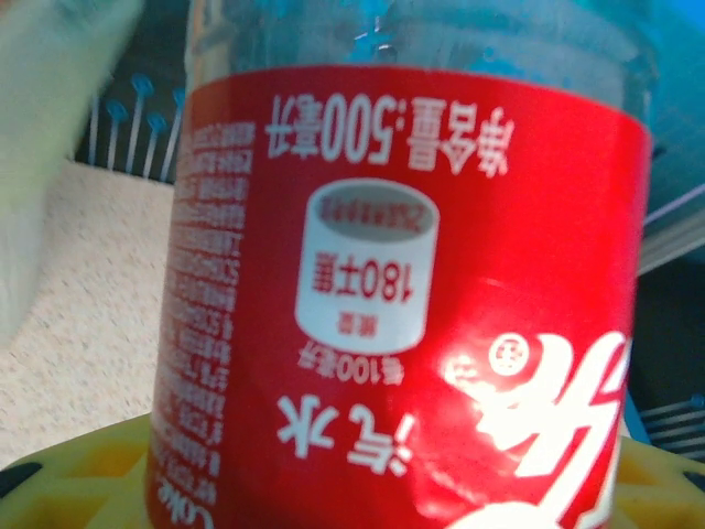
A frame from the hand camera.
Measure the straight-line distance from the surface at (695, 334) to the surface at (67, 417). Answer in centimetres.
87.5 centimetres
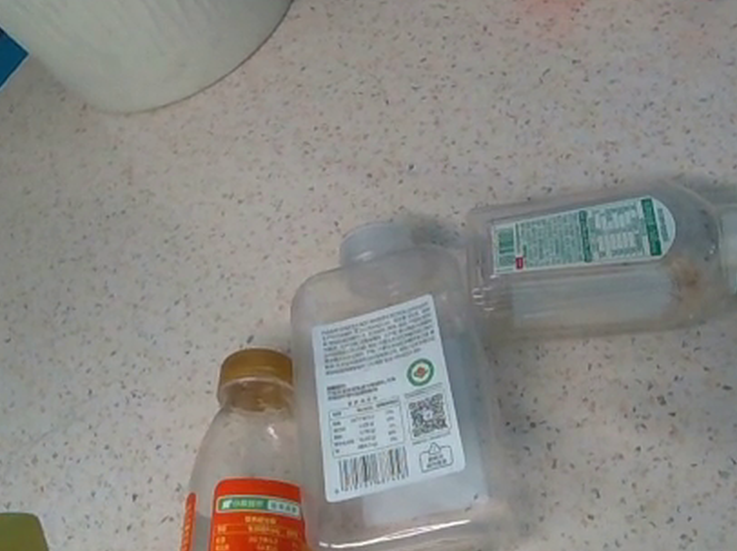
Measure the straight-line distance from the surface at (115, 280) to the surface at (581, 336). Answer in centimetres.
30.1 centimetres
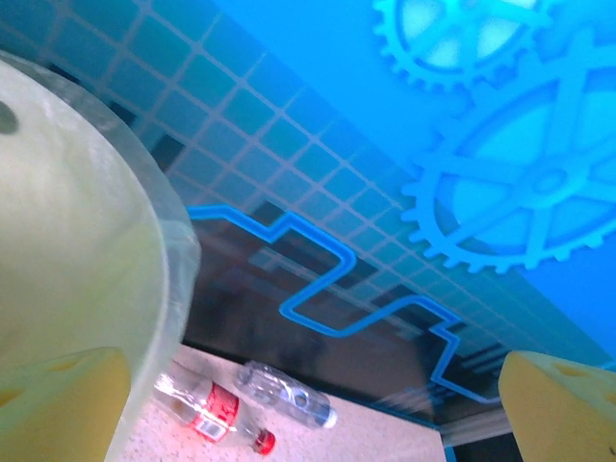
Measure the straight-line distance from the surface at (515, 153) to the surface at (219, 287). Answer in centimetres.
34.9 centimetres
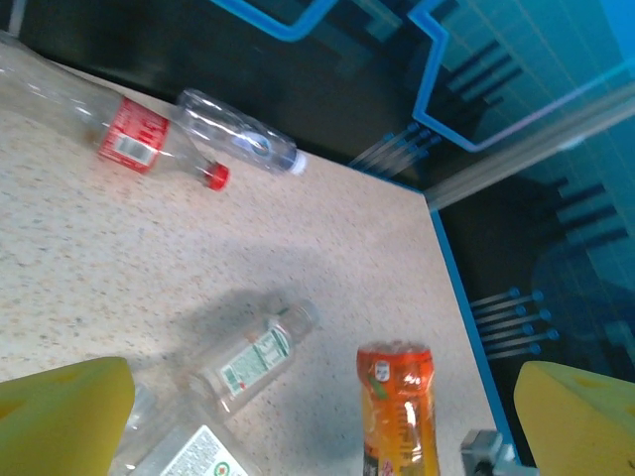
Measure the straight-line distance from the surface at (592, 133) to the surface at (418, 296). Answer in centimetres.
43.1 centimetres
